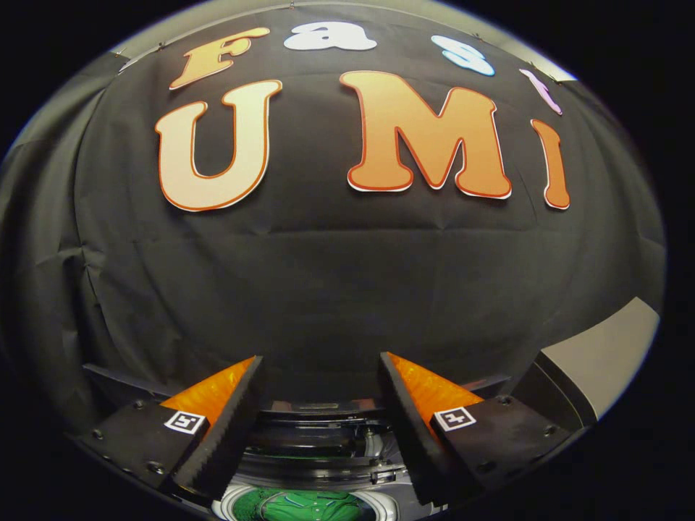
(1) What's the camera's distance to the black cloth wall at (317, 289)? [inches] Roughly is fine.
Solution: 18 inches
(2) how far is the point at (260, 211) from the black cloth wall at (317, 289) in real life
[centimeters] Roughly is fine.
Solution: 20 centimeters
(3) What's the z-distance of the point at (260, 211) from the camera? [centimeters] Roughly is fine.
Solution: 42 centimeters
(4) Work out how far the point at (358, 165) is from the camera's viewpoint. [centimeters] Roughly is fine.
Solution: 40 centimeters
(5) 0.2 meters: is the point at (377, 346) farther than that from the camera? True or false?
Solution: True
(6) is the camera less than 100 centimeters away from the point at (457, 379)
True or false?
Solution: True
